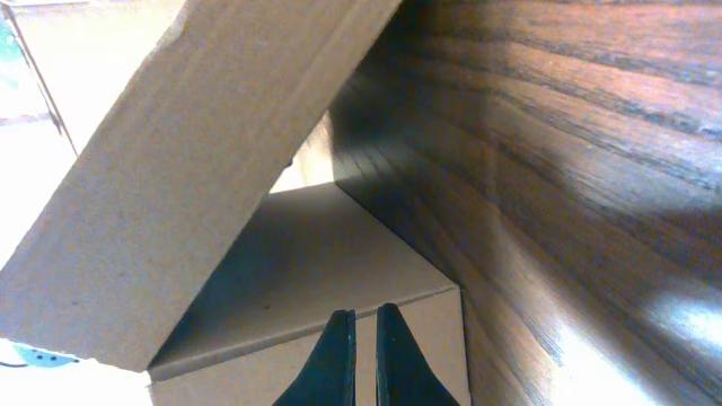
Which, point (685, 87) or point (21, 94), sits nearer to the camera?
point (685, 87)

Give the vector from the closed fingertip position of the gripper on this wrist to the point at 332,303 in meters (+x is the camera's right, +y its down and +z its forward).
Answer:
(-0.008, -0.001, 0.025)

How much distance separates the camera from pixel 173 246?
89mm

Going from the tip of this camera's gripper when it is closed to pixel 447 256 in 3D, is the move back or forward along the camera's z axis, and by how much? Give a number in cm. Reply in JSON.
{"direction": "forward", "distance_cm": 3.3}

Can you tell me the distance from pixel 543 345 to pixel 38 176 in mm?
1136

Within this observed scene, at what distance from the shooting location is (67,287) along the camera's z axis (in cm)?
8.2

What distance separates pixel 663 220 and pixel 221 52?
87mm

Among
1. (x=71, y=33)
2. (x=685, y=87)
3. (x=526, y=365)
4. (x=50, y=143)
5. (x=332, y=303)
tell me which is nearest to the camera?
(x=685, y=87)

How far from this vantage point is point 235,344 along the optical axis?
10.5cm

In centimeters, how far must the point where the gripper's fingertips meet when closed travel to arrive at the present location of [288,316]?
3.0

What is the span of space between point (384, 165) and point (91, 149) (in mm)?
115

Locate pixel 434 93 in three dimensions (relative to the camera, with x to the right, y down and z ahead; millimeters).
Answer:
(23, -33, 111)

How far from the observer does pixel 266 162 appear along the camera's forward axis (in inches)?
3.61

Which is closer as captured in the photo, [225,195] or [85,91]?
[225,195]

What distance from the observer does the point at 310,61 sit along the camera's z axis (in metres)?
0.088

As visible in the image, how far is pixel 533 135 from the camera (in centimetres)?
7.5

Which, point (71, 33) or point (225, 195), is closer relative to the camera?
point (225, 195)

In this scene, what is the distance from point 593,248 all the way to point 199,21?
9.0 centimetres

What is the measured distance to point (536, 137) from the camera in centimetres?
7.4

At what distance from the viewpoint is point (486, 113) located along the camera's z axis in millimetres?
88

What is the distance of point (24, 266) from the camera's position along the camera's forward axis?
0.254 feet

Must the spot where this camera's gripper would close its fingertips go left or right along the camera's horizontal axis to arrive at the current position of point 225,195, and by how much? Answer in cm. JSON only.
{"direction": "left", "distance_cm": 3.3}

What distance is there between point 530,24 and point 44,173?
1130 millimetres

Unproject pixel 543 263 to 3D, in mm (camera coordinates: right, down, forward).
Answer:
(41, 14, 81)

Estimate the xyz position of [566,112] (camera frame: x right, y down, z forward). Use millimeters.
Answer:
(38, -16, 66)

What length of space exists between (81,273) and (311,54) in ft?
0.240

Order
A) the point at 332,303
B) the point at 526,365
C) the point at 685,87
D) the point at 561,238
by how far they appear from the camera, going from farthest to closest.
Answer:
1. the point at 332,303
2. the point at 526,365
3. the point at 561,238
4. the point at 685,87
